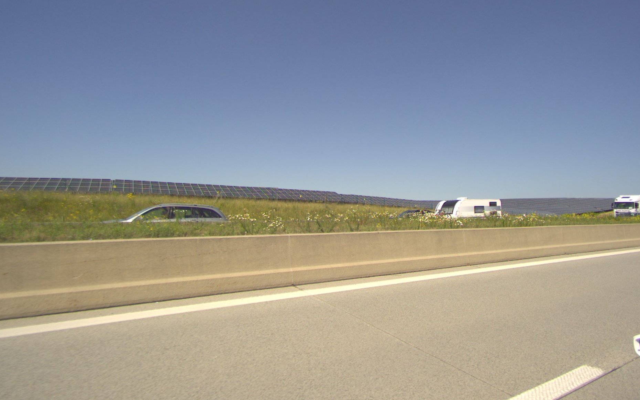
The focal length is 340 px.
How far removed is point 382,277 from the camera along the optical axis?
6784 millimetres

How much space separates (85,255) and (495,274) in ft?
24.7

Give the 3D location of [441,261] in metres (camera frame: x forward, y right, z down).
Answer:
(8.24, 2.96, 1.45)

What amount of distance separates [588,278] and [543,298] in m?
2.51

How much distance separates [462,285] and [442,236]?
7.73ft

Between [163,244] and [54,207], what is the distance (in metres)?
24.8

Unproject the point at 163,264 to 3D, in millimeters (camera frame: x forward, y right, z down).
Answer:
(5216, -2404, 956)

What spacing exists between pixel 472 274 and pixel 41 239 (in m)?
7.82

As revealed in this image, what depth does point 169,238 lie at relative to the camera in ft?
17.5

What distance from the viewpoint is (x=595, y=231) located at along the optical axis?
505 inches

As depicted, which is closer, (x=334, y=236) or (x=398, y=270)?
(x=334, y=236)

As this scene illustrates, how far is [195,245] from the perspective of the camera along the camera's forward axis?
5504 mm

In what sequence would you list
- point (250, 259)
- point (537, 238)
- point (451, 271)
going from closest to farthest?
point (250, 259) → point (451, 271) → point (537, 238)

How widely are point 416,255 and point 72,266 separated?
21.5 feet

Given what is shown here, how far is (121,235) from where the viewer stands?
5417 mm

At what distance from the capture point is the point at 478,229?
9.26 metres

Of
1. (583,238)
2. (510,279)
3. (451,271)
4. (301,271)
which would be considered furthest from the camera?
(583,238)

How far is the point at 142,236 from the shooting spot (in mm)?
5267

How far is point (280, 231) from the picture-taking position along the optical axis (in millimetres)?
6761

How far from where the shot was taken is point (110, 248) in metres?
4.93

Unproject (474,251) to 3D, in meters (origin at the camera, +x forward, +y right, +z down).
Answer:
(8.97, 4.10, 1.30)

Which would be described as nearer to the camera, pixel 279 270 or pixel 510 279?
pixel 279 270

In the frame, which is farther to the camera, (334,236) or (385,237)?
(385,237)
